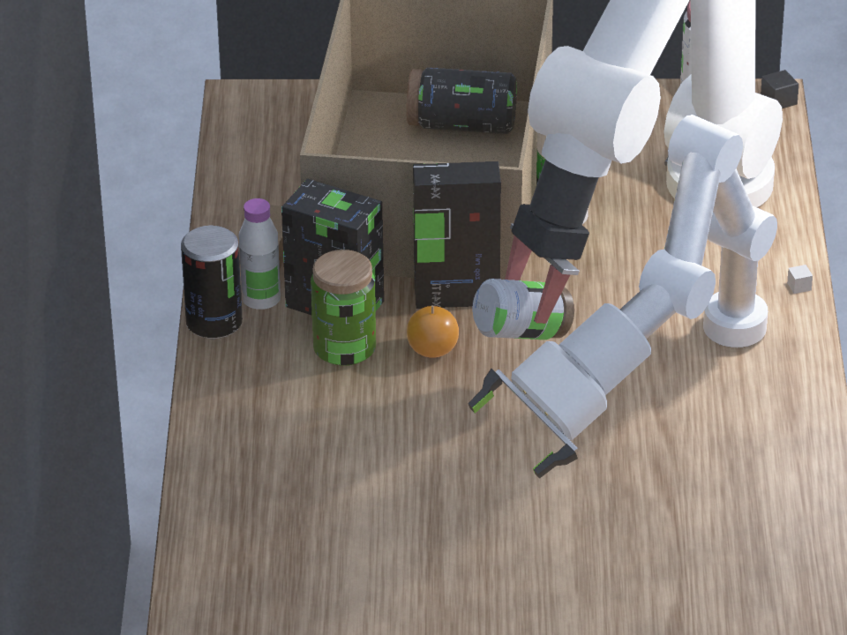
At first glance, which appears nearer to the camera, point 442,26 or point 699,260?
point 699,260

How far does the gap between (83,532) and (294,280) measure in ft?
1.755

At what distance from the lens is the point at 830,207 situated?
211.50 inches

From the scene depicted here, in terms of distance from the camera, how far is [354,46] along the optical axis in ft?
13.634

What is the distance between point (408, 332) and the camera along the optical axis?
3761 mm

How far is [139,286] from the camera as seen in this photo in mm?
5222

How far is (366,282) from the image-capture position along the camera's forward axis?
370.9 centimetres

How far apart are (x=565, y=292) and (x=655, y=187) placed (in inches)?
15.76

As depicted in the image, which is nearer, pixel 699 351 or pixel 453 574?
pixel 453 574

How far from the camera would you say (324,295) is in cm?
370.8

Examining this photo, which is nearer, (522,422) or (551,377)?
(551,377)

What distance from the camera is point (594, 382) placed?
3.438 meters

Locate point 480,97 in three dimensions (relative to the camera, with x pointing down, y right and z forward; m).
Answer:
(-0.274, 0.071, 4.070)

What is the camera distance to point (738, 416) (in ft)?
12.125

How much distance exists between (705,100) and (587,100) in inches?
16.39

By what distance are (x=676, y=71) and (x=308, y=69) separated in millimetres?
520

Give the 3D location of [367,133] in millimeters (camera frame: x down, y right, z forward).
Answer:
(-232, -71, 4123)
